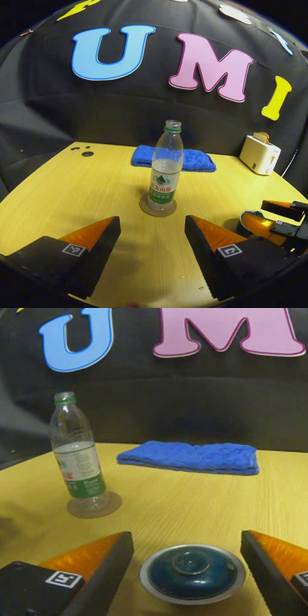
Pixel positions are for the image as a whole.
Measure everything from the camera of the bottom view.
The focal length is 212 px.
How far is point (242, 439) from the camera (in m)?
0.586
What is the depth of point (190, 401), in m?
0.565
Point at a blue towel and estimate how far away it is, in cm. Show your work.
Location: (190, 456)
Edges: (121, 453), (257, 460)
Apparent size = √((257 - 121)² + (460 - 453)²) = 136 px
True size ≈ 33.7 cm
Depth = focal length × true size / apparent size = 212 × 33.7 / 136 = 52.5 cm
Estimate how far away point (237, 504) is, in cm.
32.5
